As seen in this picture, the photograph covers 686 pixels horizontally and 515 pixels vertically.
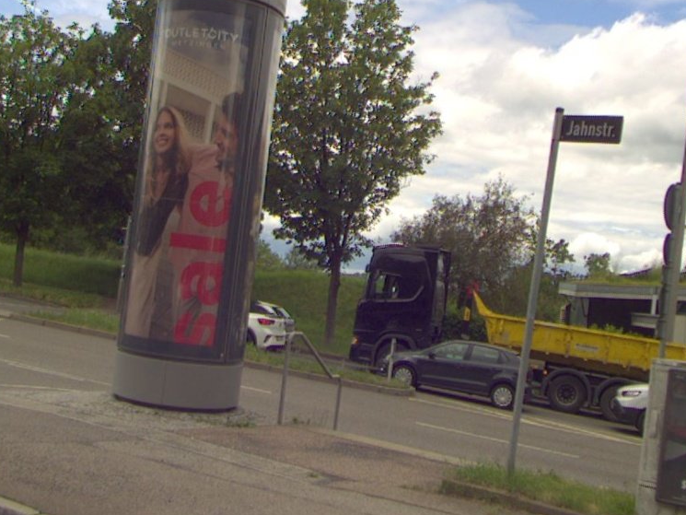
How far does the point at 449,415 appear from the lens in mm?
19074

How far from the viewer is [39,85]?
3246 cm

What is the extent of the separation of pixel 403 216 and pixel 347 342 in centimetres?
779

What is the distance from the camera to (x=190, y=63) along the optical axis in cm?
965

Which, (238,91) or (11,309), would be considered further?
(11,309)

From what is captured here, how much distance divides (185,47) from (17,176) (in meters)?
25.8

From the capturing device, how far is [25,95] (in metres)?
32.6

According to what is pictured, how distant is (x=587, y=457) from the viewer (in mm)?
17039

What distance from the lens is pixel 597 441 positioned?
62.6 feet

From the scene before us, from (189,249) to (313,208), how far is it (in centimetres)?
1889

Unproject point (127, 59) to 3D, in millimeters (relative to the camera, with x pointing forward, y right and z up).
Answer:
(35590, -8509, 7519)

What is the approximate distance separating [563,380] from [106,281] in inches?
918

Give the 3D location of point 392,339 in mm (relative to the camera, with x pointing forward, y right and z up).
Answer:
(26355, 1407, -2286)

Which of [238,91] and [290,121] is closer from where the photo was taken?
[238,91]

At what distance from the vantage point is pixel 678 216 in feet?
40.3

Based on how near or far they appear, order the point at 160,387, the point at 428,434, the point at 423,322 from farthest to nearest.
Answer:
the point at 423,322 → the point at 428,434 → the point at 160,387

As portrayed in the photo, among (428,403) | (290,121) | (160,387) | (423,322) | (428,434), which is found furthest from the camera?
(290,121)

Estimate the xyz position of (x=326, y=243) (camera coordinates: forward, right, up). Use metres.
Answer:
(30.85, -0.58, 0.45)

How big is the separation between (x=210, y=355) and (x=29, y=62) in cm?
2752

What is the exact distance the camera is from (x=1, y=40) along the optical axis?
114 feet

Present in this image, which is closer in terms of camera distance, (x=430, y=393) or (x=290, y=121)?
(x=430, y=393)

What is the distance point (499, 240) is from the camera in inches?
1444

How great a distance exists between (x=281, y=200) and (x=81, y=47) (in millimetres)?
10802
